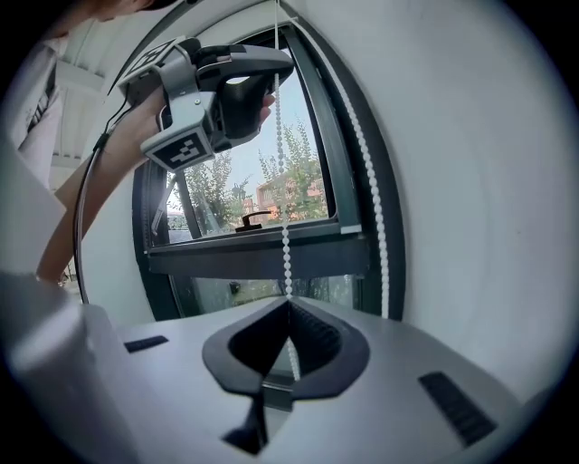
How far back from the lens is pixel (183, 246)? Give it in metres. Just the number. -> 0.301
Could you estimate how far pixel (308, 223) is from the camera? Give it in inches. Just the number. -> 9.3
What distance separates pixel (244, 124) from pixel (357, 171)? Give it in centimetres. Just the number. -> 17.4
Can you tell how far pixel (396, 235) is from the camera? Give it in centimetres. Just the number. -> 14.9
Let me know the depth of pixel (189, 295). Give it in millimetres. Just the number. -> 528
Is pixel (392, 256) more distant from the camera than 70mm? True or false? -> true
